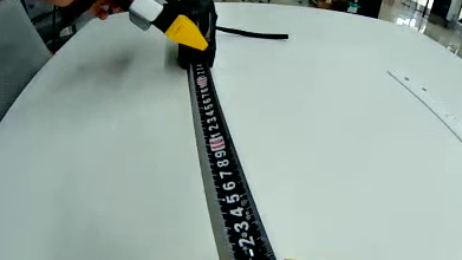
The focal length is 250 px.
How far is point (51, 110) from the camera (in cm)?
21.0
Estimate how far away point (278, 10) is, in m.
0.594
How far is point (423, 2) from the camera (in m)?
4.206
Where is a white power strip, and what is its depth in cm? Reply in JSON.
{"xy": [421, 93], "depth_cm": 33.2}
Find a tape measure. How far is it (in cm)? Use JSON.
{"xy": [242, 242], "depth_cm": 12.7}
